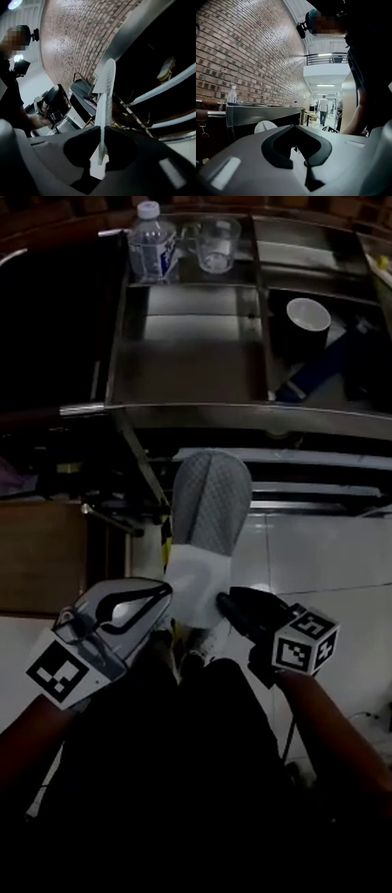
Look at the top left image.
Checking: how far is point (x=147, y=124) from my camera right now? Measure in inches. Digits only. 15
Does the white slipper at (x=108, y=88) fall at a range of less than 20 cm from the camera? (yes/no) yes
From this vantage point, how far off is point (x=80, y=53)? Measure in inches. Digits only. 33
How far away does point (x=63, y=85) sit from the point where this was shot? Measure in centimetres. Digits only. 205
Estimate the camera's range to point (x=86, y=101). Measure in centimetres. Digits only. 74
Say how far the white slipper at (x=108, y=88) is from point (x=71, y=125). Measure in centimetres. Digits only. 346
